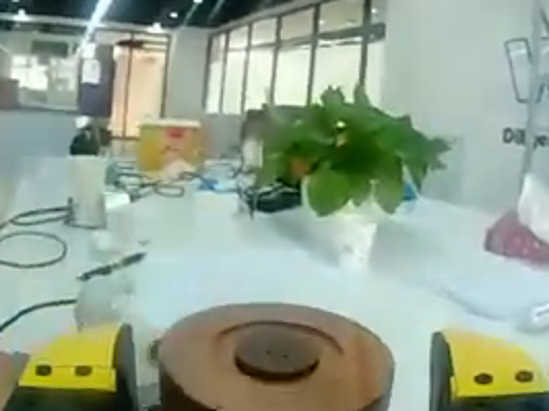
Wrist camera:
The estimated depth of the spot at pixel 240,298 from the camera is 58 centimetres.
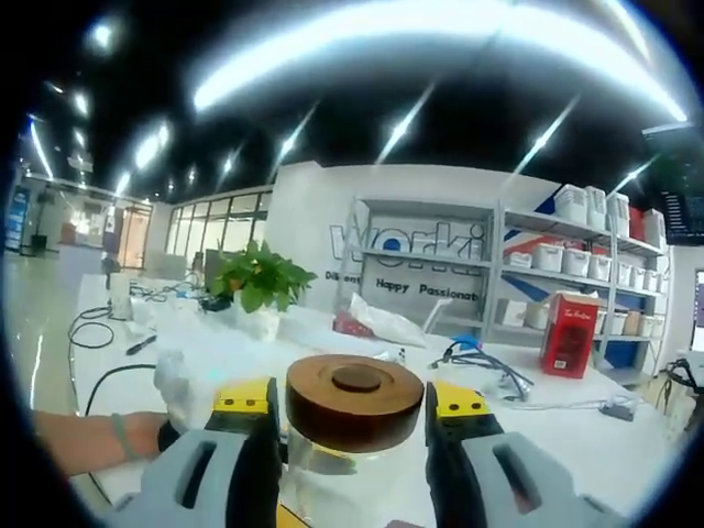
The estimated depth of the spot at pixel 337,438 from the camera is 8 centimetres.
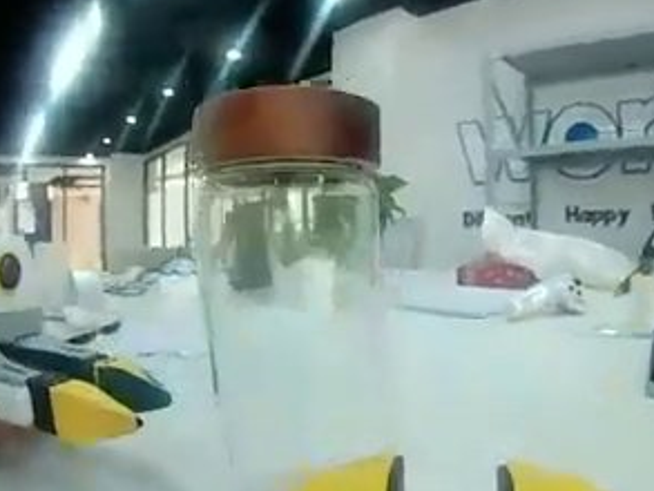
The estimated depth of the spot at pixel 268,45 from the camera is 447 centimetres.
